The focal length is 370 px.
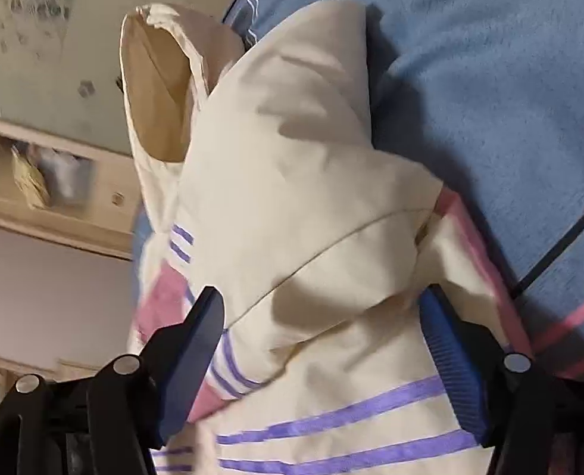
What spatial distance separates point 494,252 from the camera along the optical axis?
0.111m

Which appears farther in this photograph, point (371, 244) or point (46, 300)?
point (46, 300)

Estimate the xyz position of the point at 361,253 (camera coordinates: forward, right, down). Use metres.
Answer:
(0.113, 0.021, 0.005)

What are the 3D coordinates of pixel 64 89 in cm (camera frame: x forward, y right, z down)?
(88.8, -70.0, -42.1)

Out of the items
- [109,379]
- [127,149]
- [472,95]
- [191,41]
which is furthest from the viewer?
[127,149]

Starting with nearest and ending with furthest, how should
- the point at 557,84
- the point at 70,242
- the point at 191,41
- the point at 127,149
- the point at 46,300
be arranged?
the point at 557,84 → the point at 191,41 → the point at 127,149 → the point at 70,242 → the point at 46,300

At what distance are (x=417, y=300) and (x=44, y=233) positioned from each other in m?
1.627

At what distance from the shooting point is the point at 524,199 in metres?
0.103

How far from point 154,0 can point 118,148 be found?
1.693 feet

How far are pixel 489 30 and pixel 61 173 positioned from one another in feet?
4.908

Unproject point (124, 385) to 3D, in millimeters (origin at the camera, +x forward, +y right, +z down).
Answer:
(70, -37, 33)

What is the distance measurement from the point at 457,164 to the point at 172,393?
12.5 centimetres

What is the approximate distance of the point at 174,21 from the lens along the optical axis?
0.443m

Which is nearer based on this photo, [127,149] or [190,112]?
[190,112]

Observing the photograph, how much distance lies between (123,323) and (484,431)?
8.196ft

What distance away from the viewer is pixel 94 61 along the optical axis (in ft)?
2.792

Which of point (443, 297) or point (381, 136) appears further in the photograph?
point (381, 136)

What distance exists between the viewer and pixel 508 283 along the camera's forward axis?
0.104 meters

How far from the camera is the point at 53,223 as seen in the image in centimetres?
135.7

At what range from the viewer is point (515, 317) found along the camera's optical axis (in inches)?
3.78

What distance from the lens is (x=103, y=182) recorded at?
4.202 ft

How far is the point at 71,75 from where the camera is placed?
0.861 meters

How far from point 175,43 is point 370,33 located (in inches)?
16.61
